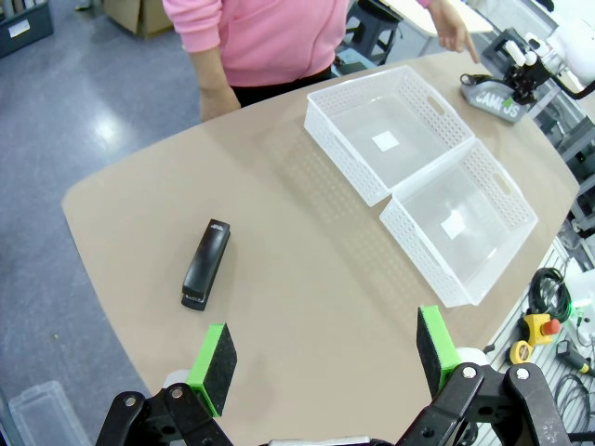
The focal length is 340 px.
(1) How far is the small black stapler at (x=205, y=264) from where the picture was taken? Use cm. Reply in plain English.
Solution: The distance between the lens and the small black stapler at (x=205, y=264) is 40 centimeters.
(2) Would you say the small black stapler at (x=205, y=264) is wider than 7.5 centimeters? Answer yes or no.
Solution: No.
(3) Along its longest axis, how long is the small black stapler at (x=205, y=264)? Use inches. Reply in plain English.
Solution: A ruler laid along the small black stapler at (x=205, y=264) would read about 5 inches.
